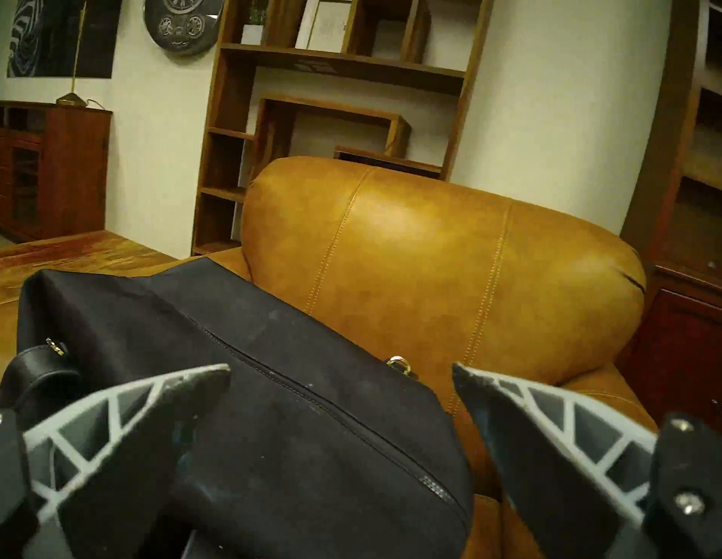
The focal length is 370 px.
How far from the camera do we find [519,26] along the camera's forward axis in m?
1.409

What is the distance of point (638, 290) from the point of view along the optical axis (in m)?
0.637

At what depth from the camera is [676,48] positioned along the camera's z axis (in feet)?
3.769

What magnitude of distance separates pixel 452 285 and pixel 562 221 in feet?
0.832

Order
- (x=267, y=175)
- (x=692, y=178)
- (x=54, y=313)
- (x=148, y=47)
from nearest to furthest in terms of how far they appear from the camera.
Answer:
(x=54, y=313)
(x=267, y=175)
(x=692, y=178)
(x=148, y=47)

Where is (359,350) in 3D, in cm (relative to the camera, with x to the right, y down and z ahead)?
(-0.1, 6.5, 34.1)

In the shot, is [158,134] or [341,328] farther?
[158,134]

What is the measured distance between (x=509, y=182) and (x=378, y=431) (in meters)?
1.547

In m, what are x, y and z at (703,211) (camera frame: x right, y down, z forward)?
(1.433, -0.276, 1.346)

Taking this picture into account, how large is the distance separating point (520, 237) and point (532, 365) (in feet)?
0.718

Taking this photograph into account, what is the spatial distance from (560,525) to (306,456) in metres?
0.186

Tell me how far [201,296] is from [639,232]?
1538 millimetres

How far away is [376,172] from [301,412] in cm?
60.4

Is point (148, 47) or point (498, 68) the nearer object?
point (498, 68)

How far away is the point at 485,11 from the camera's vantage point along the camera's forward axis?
3.917ft

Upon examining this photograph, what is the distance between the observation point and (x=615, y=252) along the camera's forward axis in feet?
2.110

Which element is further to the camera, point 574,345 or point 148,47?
point 148,47

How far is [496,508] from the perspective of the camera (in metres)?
0.528

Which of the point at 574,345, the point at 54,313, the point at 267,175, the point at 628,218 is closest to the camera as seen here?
the point at 54,313

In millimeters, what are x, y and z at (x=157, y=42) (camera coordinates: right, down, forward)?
(-1147, -1348, 1833)

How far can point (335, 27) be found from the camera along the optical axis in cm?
159.5

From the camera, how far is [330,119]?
1743mm

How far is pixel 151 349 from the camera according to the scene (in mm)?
248
